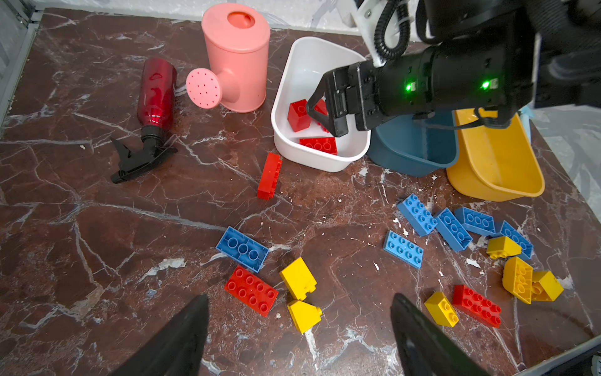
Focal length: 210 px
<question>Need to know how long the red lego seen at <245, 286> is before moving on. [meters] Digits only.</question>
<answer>0.063</answer>
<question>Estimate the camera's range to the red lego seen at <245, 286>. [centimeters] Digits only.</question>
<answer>27.1</answer>
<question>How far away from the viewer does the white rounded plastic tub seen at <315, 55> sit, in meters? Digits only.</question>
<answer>0.432</answer>
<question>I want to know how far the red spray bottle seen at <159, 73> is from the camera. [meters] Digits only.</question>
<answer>0.331</answer>
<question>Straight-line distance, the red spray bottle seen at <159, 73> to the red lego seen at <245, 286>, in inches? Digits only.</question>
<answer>12.9</answer>
